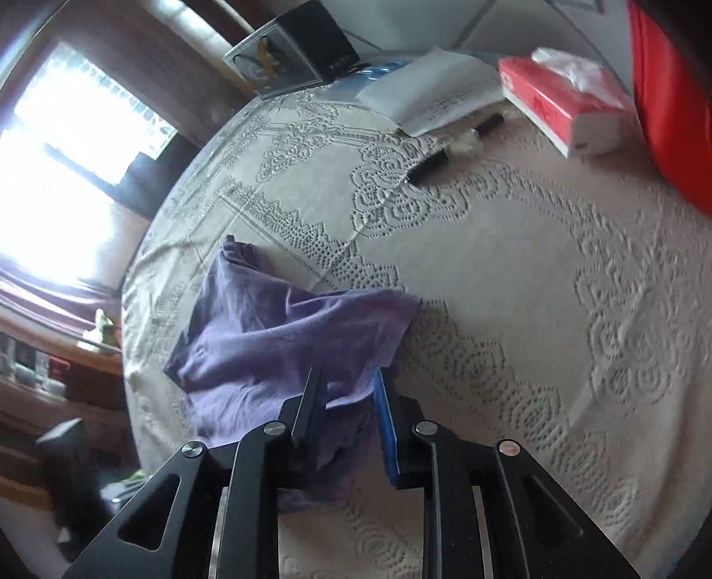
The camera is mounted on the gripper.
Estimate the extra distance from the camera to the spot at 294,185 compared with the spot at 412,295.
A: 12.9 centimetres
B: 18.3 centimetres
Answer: A: 12.9 centimetres
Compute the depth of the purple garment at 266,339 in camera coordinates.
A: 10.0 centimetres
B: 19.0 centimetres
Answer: B: 19.0 centimetres
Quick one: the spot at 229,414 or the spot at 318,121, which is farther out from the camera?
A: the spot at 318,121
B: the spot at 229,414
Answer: A: the spot at 318,121
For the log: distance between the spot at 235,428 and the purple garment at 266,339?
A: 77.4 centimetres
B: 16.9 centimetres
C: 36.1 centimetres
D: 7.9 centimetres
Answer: D: 7.9 centimetres
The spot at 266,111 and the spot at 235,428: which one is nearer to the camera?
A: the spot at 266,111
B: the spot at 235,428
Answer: B: the spot at 235,428
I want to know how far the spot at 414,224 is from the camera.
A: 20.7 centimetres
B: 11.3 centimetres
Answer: A: 20.7 centimetres
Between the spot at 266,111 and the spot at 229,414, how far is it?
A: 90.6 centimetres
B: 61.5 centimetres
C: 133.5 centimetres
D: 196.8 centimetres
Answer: B: 61.5 centimetres
